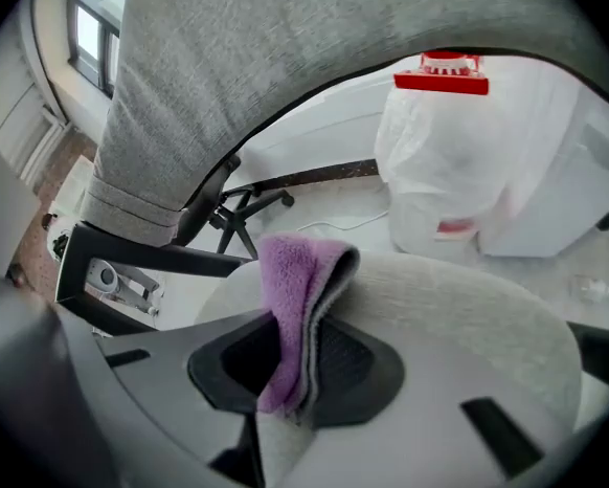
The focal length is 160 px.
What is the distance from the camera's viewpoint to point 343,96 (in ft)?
1.426

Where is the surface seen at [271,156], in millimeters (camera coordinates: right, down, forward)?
(-188, -499, 809)

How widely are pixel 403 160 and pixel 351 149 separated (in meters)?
0.505

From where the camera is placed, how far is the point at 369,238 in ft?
2.127

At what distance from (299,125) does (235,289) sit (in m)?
0.727

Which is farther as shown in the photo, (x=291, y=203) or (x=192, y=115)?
(x=291, y=203)

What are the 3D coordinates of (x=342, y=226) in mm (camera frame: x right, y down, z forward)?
(181, -80, 728)

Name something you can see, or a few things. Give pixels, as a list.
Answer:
- white bag [483, 167]

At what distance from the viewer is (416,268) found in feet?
0.360

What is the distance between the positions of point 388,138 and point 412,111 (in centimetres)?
7.0

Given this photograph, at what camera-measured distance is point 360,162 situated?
670 millimetres

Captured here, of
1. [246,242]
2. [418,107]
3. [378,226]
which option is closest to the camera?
[418,107]

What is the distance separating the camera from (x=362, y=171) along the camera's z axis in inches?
28.06

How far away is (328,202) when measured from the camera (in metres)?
0.808

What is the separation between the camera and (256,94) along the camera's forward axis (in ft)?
0.275

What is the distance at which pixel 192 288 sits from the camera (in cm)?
113.3

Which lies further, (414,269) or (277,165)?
(277,165)

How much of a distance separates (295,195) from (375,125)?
0.584 meters
